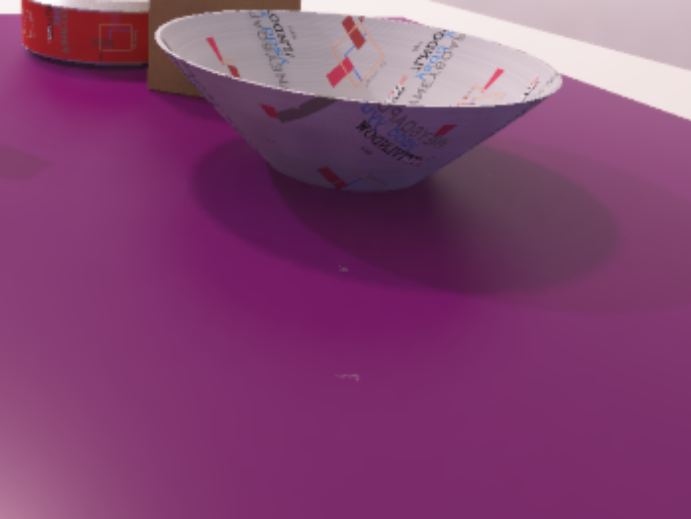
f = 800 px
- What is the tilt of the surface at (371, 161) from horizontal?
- Approx. 46°.
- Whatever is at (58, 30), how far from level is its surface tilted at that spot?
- Approx. 90°.
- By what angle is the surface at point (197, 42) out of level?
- Approx. 48°.
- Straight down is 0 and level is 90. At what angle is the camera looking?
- Approx. 64°.
